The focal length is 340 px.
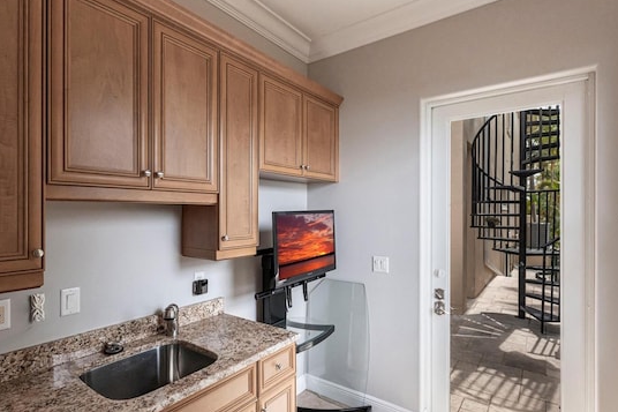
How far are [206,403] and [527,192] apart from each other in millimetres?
2221

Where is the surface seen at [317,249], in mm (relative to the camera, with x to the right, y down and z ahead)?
(58, 319, 2479)

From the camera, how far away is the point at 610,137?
6.33 feet

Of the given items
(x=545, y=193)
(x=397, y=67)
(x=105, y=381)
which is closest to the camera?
(x=105, y=381)

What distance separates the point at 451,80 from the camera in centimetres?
241

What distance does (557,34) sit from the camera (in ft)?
6.83

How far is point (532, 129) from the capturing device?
7.40 ft

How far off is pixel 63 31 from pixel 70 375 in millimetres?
1314

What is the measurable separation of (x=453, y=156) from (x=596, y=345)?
138 centimetres

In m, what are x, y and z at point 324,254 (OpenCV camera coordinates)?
(0.11, 0.36, 2.56)

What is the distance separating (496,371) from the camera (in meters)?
2.38

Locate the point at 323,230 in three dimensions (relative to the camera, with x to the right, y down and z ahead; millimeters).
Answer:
(102, 184, 2567)

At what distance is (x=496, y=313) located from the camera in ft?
7.94

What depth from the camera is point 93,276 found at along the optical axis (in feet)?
5.14

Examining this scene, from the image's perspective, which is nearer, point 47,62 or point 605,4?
point 47,62

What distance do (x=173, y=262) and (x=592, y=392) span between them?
2502mm

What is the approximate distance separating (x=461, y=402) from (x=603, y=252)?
4.43 ft

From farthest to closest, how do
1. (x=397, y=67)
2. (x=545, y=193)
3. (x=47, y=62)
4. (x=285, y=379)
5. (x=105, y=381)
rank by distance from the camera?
(x=397, y=67) > (x=545, y=193) > (x=285, y=379) > (x=105, y=381) > (x=47, y=62)

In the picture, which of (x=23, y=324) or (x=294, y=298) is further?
(x=294, y=298)

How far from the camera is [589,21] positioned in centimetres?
200

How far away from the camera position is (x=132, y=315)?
1707 millimetres

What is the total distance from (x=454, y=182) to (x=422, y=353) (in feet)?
4.09
